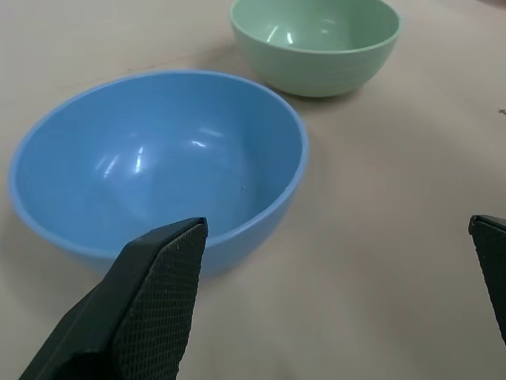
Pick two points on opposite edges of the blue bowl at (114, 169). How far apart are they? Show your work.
Real size ~ 13.0 cm
Edge pixels: (11, 163), (300, 180)
Size in the image = sqrt((300 - 11)**2 + (180 - 163)**2) = 289 px
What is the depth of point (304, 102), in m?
0.290
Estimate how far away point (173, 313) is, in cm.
7.8
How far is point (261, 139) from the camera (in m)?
0.234
